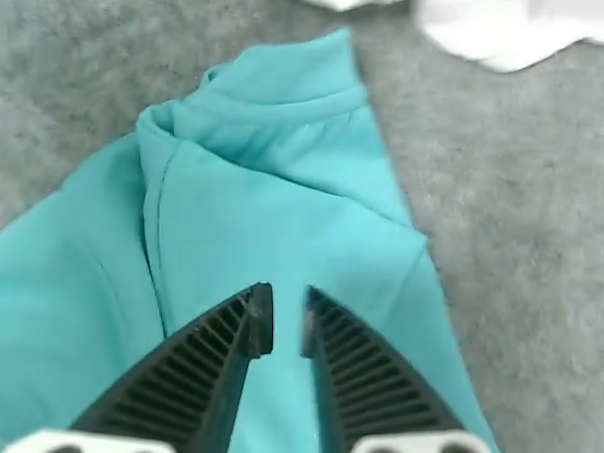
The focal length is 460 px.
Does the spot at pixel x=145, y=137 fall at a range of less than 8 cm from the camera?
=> No.
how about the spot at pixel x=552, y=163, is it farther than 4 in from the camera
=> Yes.
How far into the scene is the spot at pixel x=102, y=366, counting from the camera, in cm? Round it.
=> Around 18 cm.
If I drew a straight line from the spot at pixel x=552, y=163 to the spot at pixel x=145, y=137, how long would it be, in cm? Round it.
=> Around 17 cm.
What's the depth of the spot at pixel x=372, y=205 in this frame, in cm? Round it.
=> Around 19 cm.
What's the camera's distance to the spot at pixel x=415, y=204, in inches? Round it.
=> Around 8 in.
